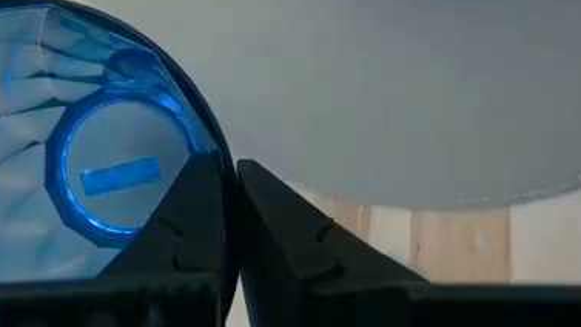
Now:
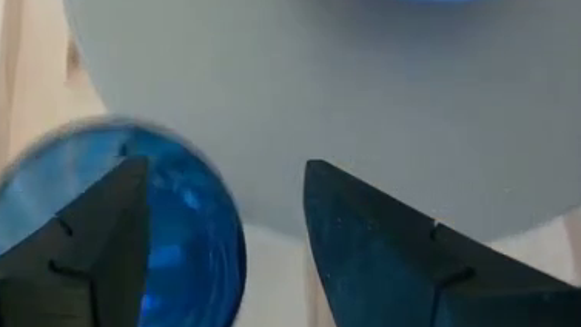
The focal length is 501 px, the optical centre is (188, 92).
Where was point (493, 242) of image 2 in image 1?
[537, 200]
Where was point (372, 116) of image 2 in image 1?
[409, 47]
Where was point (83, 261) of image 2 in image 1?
on the gripper
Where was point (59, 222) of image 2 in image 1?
on the gripper
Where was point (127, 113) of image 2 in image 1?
hidden
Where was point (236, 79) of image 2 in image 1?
out of view
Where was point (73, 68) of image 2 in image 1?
out of view
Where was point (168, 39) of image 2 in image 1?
out of view
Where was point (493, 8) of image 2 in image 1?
out of view
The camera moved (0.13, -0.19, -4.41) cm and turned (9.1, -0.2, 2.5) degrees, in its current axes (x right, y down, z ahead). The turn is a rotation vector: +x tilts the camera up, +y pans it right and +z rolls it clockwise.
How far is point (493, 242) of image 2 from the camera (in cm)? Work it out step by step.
Same point in image 1: (537, 200)
Lens distortion: small
Corrected for the turn = (537, 200) rotated by (-9.1, 0.2, -2.5) degrees = (562, 271)
Shift in x = 562 - 493 = 69 px
Pixels from centre = 562 - 188 = 374 px
Depth = (focal length * move right - pixels from centre * move ahead) / shift = (501 * 0.13 - 374 * (-4.41)) / 69 = (65.13 - (-1649.34)) / 69 = 1714.47 / 69 = 24.8 cm
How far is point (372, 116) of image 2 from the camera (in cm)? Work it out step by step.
Same point in image 1: (409, 47)
Lens distortion: small
Corrected for the turn = (409, 47) rotated by (-9.1, 0.2, -2.5) degrees = (410, 117)
Shift in x = 410 - 372 = 38 px
Pixels from centre = 410 - 188 = 222 px
Depth = (focal length * move right - pixels from centre * move ahead) / shift = (501 * 0.13 - 222 * (-4.41)) / 38 = (65.13 - (-979.02)) / 38 = 1044.15 / 38 = 27.5 cm
